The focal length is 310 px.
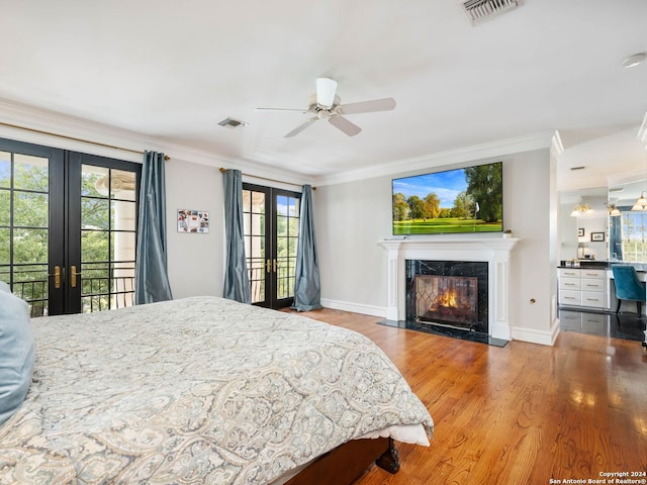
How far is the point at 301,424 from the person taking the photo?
1223 mm

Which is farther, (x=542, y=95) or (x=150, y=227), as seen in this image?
(x=150, y=227)

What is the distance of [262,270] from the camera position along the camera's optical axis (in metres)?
5.37

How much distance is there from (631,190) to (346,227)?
502 centimetres

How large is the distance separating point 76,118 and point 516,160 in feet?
16.8

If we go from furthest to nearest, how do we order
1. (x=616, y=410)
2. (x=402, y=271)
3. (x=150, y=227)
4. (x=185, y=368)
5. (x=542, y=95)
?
(x=402, y=271), (x=150, y=227), (x=542, y=95), (x=616, y=410), (x=185, y=368)

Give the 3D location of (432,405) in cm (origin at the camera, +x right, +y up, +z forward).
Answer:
(83, -124, 237)

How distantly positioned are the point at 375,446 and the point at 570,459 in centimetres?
114

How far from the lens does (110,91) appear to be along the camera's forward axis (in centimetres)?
270

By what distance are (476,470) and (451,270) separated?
308 centimetres

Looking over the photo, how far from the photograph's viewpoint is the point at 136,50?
2150mm

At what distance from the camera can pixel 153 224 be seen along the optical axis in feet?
12.3

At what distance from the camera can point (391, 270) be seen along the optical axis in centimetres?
496

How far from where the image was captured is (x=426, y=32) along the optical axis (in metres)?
1.97

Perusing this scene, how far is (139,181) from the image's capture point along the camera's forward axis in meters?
3.82

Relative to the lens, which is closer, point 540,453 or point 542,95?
point 540,453

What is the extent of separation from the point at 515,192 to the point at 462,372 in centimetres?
245

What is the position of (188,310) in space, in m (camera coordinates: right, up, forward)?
(-1.00, -0.51, 2.32)

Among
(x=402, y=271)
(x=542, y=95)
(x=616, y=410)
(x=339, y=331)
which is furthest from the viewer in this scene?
(x=402, y=271)

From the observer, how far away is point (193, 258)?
4.32m

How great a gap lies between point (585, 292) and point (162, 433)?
282 inches

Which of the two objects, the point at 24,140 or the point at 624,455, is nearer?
the point at 624,455

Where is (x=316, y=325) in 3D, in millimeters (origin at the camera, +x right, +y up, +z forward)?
(-40, -506, 1890)
